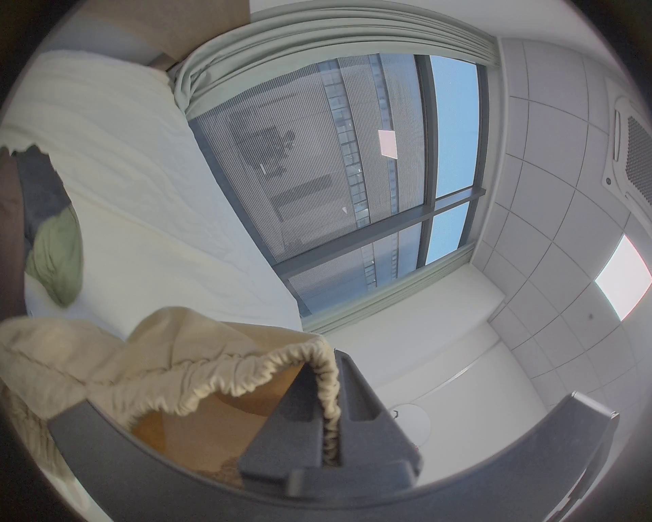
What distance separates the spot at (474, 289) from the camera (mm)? 2071 mm.
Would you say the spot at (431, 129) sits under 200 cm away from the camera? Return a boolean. True
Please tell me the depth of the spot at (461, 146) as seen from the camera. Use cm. 130.9 cm.
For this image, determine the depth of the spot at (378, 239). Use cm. 155.1 cm.
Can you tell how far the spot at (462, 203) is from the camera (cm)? 160.8 cm.
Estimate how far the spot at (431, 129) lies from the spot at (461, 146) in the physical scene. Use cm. 59.6 cm.
